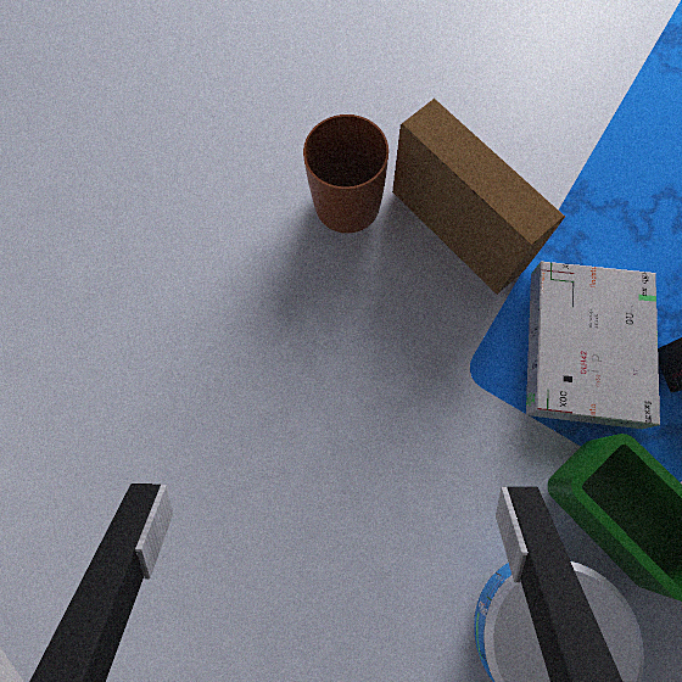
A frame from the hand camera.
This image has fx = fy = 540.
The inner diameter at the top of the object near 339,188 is 0.051 m.
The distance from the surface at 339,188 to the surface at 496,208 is 0.094 m.
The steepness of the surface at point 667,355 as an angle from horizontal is 90 deg.
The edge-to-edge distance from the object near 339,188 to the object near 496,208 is 0.008 m.
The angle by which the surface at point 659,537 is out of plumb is 90 deg.
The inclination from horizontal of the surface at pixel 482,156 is 0 deg.
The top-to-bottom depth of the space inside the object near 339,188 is 0.061 m.
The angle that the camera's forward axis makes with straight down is 16 deg.
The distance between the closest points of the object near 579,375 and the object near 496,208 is 0.005 m.
